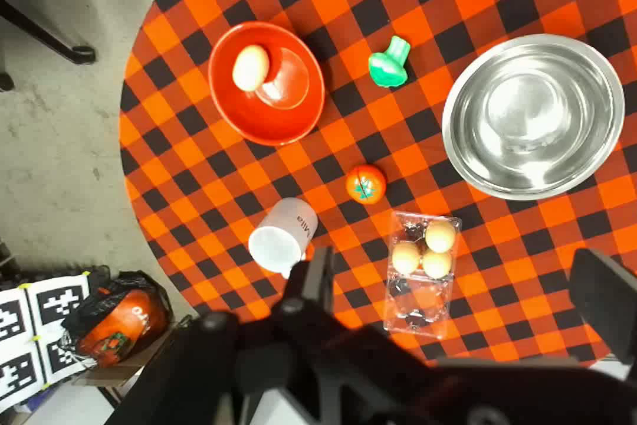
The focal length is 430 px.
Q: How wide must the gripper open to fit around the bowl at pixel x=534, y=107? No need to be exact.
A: 20cm.
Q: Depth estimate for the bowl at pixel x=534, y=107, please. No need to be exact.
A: 56cm.
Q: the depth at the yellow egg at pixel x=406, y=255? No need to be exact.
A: 65cm.
